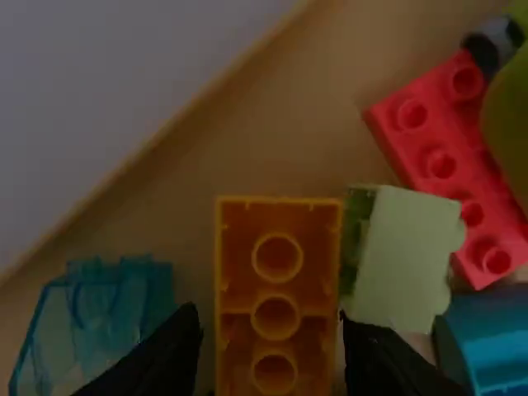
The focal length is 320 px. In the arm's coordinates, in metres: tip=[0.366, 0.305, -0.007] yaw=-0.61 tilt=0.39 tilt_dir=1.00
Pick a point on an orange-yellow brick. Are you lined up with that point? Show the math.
Orange-yellow brick: at (278, 285)
Going straight down, the gripper lands at: (272, 318)
Gap right in the image ≈ 0.001 m
Gap up in the image ≈ 0.014 m
Image right, in the arm's axes = (cos(yaw), sin(yaw)) = (cos(-0.61), sin(-0.61)) = (0.820, -0.573)
Image up, in the arm's axes = (-sin(yaw), cos(yaw)) = (0.573, 0.820)
Move = gap right * image right + gap up * image up = 0.001 * (0.820, -0.573) + 0.014 * (0.573, 0.820) = (0.009, 0.011) m
Goal = tip + move = (0.366, 0.305) + (0.009, 0.011) = (0.375, 0.316) m
Distance to move = sqrt(0.009^2 + 0.011^2) = 0.014 m
Lined up (within 0.02 m)? 0.014 < 0.02, so yes
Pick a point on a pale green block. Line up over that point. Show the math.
Pale green block: at (404, 256)
Going straight down, the gripper lands at: (272, 318)
Gap right in the image ≈ 0.031 m
Gap up in the image ≈ 0.023 m
Image right, in the arm's axes = (cos(yaw), sin(yaw)) = (cos(-0.61), sin(-0.61)) = (0.820, -0.573)
Image up, in the arm's axes = (-sin(yaw), cos(yaw)) = (0.573, 0.820)
Move = gap right * image right + gap up * image up = 0.031 * (0.820, -0.573) + 0.023 * (0.573, 0.820) = (0.039, 0.001) m
Goal = tip + move = (0.366, 0.305) + (0.039, 0.001) = (0.405, 0.306) m
Distance to move = sqrt(0.039^2 + 0.001^2) = 0.039 m
Already lined up (within 0.02 m)? 0.039 >= 0.02, so no
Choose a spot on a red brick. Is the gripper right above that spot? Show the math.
Red brick: at (441, 161)
Going straight down, the gripper lands at: (272, 318)
Gap right in the image ≈ 0.049 m
Gap up in the image ≈ 0.047 m
Image right, in the arm's axes = (cos(yaw), sin(yaw)) = (cos(-0.61), sin(-0.61)) = (0.820, -0.573)
Image up, in the arm's axes = (-sin(yaw), cos(yaw)) = (0.573, 0.820)
Move = gap right * image right + gap up * image up = 0.049 * (0.820, -0.573) + 0.047 * (0.573, 0.820) = (0.067, 0.010) m
Goal = tip + move = (0.366, 0.305) + (0.067, 0.010) = (0.433, 0.315) m
Distance to move = sqrt(0.067^2 + 0.010^2) = 0.068 m
Lined up (within 0.02 m)? 0.068 >= 0.02, so no
